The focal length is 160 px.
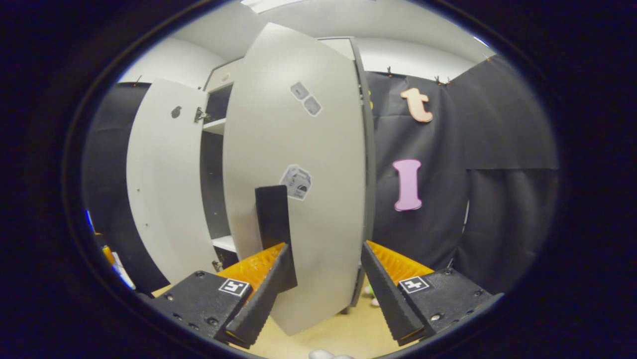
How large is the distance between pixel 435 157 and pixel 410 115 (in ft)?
1.047

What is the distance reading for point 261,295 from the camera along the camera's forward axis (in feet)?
0.220

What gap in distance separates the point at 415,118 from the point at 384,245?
885mm

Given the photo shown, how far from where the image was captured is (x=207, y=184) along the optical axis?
450mm

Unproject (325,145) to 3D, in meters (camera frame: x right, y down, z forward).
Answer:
(0.010, -0.078, 0.286)

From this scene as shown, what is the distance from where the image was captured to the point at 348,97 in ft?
0.944

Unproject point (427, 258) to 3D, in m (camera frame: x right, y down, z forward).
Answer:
(0.730, 0.574, 0.788)

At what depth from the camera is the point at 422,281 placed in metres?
0.061

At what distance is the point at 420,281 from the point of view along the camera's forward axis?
0.061 metres

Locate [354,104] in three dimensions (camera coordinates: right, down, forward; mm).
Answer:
(71, -185, 291)

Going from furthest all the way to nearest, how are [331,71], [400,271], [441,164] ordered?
[441,164], [331,71], [400,271]

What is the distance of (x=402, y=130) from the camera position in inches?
31.22

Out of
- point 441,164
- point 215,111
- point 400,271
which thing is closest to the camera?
point 400,271

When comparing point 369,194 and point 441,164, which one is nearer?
point 369,194

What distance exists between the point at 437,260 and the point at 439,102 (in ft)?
3.973

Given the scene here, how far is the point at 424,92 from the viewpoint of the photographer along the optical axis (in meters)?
0.716

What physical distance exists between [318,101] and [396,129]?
2.328ft

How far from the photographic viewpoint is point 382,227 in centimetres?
84.9

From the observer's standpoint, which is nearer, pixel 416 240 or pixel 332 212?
pixel 332 212

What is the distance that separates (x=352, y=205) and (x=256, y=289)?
0.860ft

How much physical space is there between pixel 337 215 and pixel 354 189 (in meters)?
0.066

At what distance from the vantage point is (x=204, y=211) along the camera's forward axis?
43.0 cm
